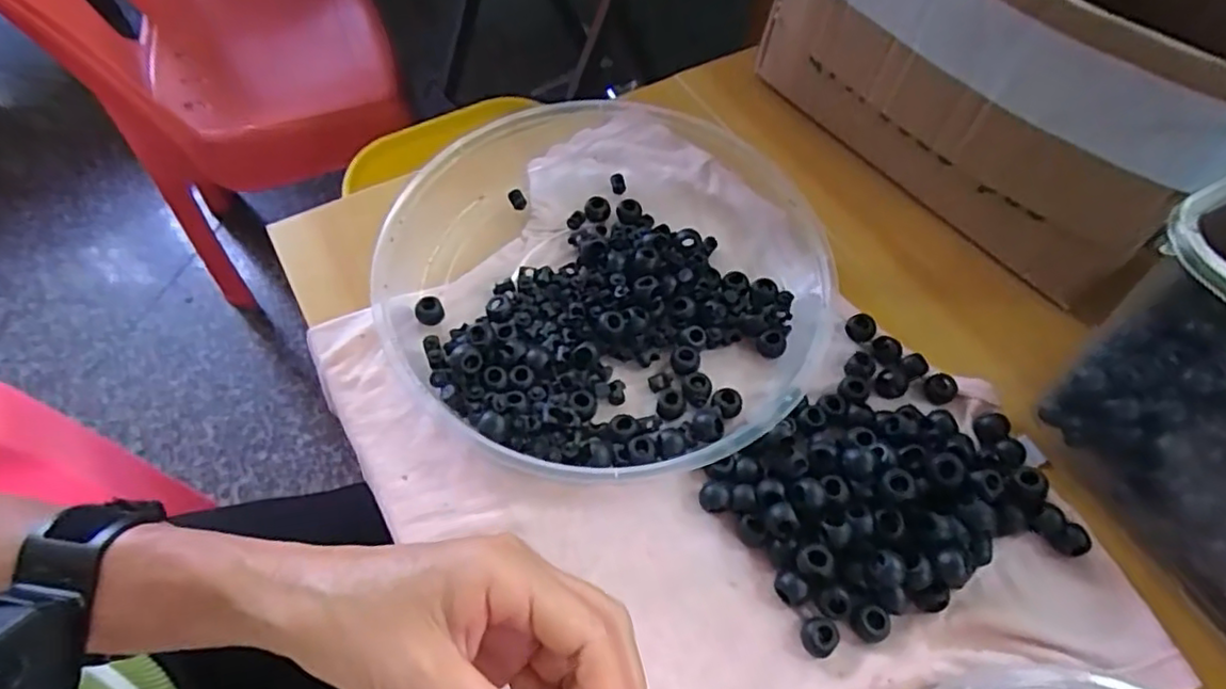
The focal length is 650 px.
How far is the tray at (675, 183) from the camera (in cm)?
36.8
